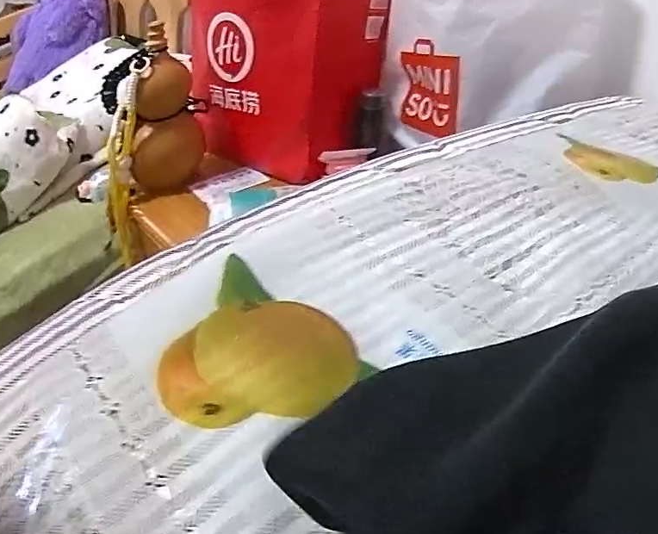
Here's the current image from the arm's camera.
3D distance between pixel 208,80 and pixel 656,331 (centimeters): 60.1
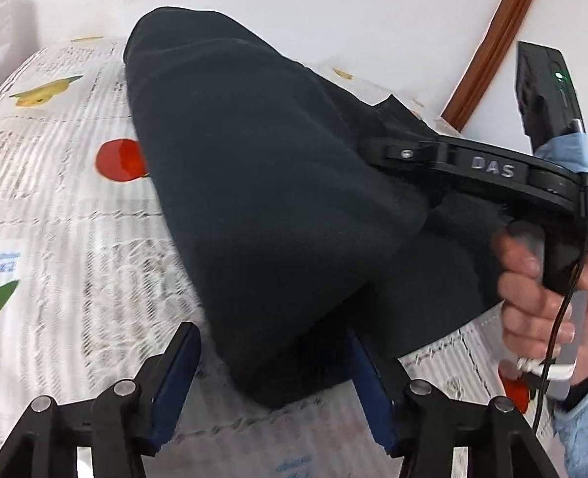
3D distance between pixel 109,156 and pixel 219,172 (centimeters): 10.4
